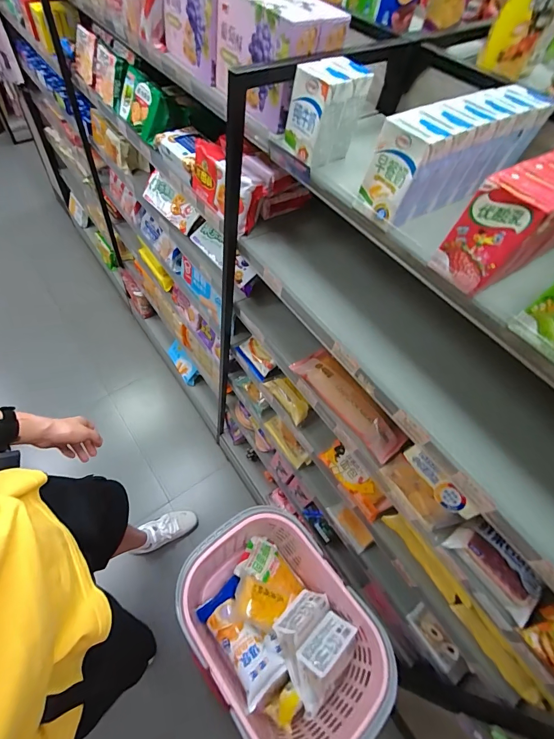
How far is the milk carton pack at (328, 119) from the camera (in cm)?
51.3
